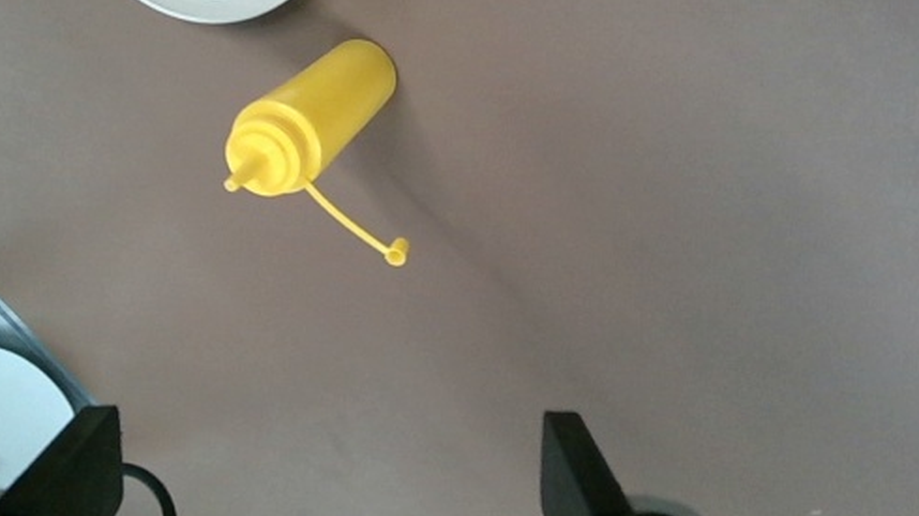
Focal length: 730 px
Query: The yellow squeeze bottle, left or right of the fingertips, and how much?
Result: Left by 3.1 centimeters
Query: On the wrist camera, does the arm need to shift up or down to be pointed dead at the yellow squeeze bottle?
Result: Up
Query: How far does the hand have to reach forward to get level with the yellow squeeze bottle?
Result: 18.3 centimeters
